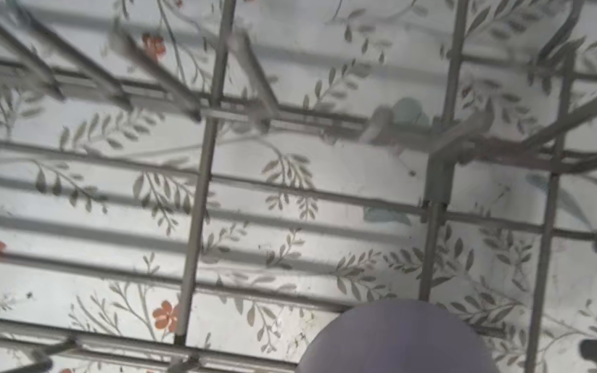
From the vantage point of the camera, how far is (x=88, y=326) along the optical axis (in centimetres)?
23.1

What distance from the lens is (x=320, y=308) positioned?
0.709 feet

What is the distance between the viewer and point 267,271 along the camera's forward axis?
22.3cm

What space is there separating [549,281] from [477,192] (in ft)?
0.168

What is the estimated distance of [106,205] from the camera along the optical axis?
23.6cm

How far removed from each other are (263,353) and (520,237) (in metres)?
0.127

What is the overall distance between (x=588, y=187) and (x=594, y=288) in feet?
0.145

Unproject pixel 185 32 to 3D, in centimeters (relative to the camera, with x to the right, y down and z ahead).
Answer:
(-4.8, -6.4, 24.2)

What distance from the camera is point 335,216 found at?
222 mm

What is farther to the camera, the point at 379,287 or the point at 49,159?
the point at 49,159

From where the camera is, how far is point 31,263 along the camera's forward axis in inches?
9.30

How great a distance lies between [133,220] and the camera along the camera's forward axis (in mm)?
234

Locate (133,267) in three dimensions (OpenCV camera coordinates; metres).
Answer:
(-0.070, 0.035, 0.231)

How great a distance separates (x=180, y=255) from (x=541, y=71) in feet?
0.601

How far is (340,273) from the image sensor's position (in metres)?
0.218

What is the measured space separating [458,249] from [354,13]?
11.3 cm

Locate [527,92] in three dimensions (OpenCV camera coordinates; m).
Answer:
(0.107, -0.041, 0.217)

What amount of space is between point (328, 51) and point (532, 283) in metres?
0.137

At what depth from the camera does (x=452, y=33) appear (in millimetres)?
226
